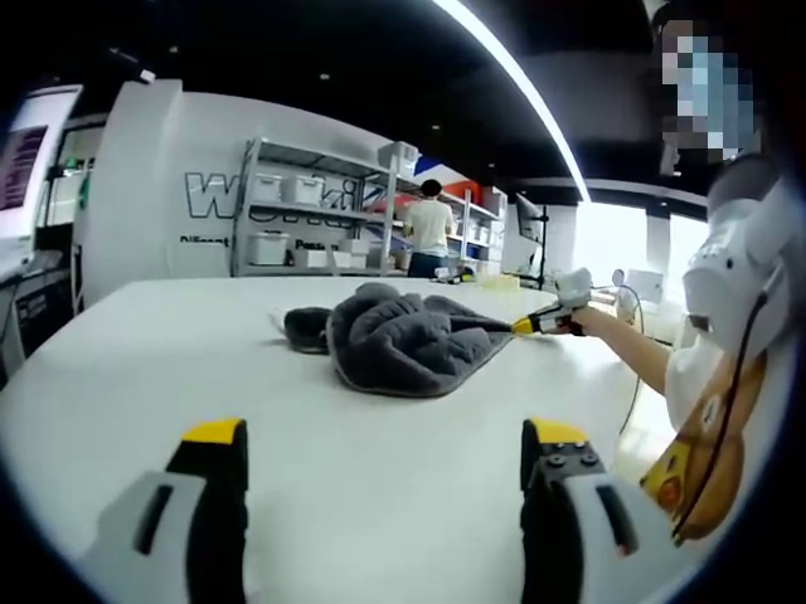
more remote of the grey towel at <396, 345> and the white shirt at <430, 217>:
white shirt
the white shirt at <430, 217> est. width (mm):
409
